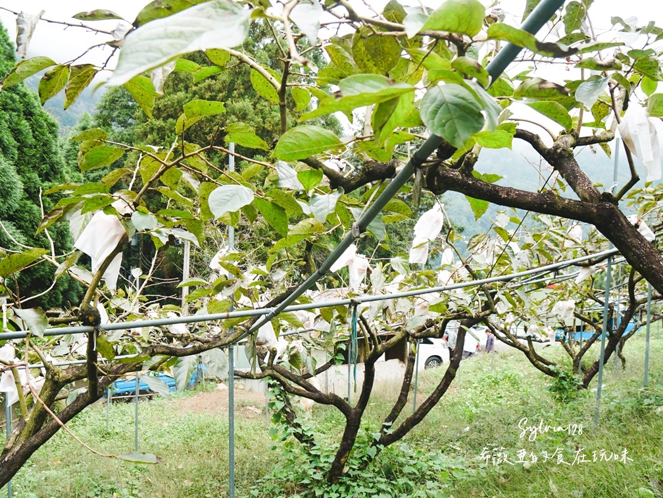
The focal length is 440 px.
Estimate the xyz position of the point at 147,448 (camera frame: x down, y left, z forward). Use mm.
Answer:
(1768, 1629, 3818)

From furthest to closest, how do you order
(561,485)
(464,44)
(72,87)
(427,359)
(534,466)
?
1. (427,359)
2. (534,466)
3. (561,485)
4. (72,87)
5. (464,44)

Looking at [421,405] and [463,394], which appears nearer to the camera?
[421,405]

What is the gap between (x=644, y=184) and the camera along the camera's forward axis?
2.11m

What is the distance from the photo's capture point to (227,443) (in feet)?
12.5

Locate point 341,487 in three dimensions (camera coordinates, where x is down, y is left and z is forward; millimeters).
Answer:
(1294, -50, 2388)

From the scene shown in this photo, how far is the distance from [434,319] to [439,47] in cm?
177

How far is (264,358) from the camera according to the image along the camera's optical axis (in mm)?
2510

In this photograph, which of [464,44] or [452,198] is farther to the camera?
[452,198]

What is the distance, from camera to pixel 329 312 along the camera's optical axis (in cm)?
142

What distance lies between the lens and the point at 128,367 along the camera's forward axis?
0.95 m

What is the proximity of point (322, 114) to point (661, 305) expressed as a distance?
6.98m

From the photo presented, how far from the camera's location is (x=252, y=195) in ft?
1.60

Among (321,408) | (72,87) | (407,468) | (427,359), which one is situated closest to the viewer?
(72,87)

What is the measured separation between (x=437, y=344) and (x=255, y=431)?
5.62 metres

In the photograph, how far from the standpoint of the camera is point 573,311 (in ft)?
8.76

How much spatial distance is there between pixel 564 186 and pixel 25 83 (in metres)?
10.00

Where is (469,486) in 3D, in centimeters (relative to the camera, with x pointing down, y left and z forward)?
(116, -67, 218)

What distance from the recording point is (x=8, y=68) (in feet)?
21.5

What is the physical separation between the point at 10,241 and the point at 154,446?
3.69 meters

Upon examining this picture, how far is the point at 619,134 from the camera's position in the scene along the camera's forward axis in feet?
2.05

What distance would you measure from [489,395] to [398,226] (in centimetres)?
506

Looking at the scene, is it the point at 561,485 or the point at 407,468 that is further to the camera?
the point at 407,468
